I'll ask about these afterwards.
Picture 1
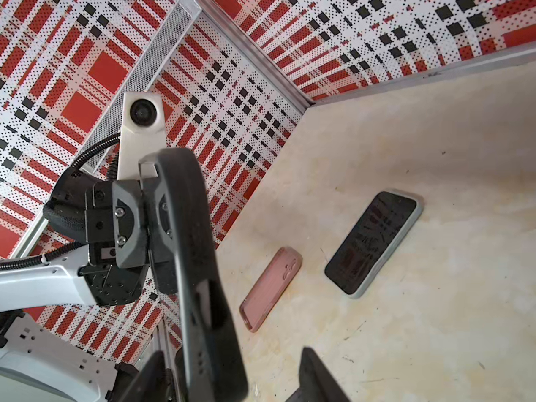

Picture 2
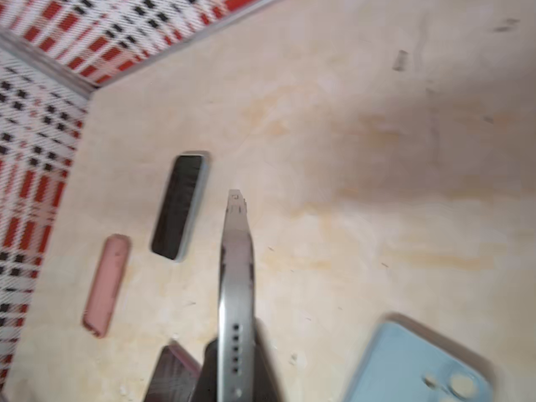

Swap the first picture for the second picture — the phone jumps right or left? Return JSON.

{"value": "left"}

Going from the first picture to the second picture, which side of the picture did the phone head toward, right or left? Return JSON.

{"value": "left"}

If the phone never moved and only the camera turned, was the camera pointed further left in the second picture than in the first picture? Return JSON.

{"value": "no"}

